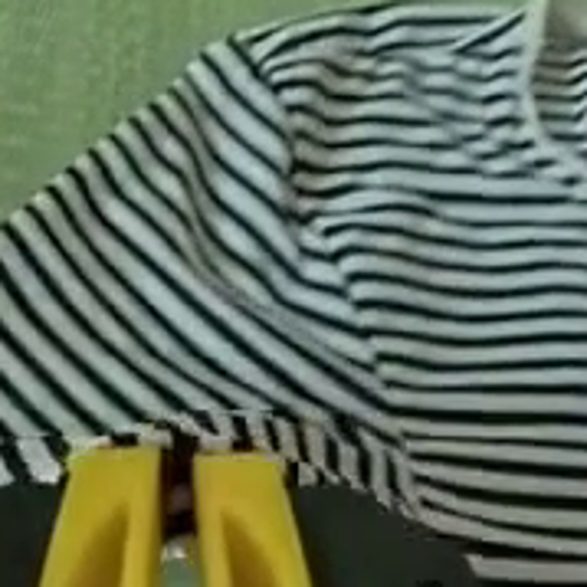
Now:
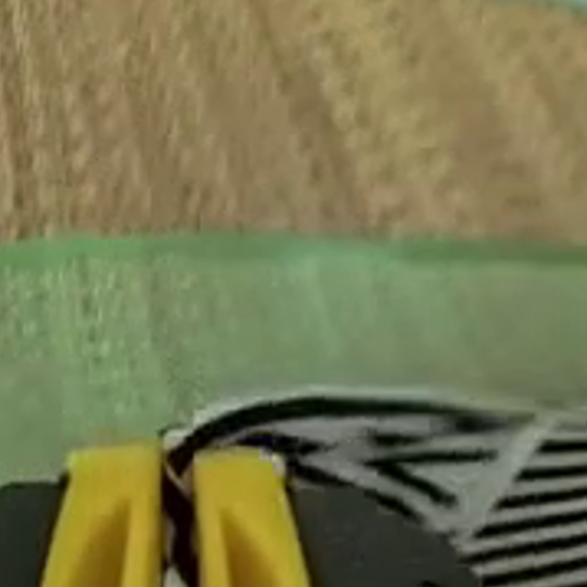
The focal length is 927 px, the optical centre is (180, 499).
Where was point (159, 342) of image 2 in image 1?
out of view
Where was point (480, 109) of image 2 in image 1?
out of view
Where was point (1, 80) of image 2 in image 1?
out of view
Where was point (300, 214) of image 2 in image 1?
out of view
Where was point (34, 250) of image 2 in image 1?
out of view
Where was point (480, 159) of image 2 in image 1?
out of view
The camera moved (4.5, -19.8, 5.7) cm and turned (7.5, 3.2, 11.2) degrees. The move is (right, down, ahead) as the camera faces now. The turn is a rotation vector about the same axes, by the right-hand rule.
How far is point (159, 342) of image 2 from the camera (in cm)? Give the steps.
Same point in image 1: out of view, so can't triangulate
Estimated depth ≈ 46.5 cm
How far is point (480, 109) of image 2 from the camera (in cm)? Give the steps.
Same point in image 1: out of view, so can't triangulate
Estimated depth ≈ 63.9 cm
